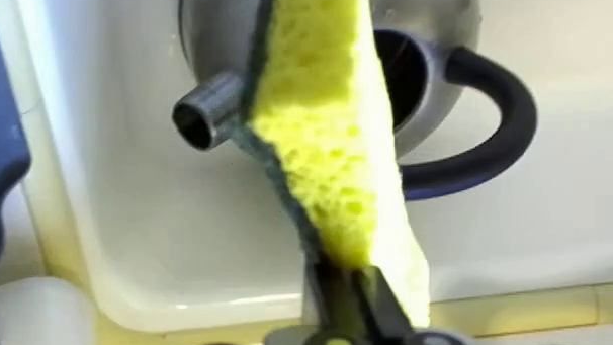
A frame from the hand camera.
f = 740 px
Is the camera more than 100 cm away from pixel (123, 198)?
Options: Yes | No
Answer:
No
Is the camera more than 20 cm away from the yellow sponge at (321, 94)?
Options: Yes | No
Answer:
No
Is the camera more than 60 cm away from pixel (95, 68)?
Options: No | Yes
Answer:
No
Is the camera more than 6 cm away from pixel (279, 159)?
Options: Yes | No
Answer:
Yes
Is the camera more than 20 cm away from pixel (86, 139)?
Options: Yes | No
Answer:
Yes
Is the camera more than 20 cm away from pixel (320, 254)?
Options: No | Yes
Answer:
No
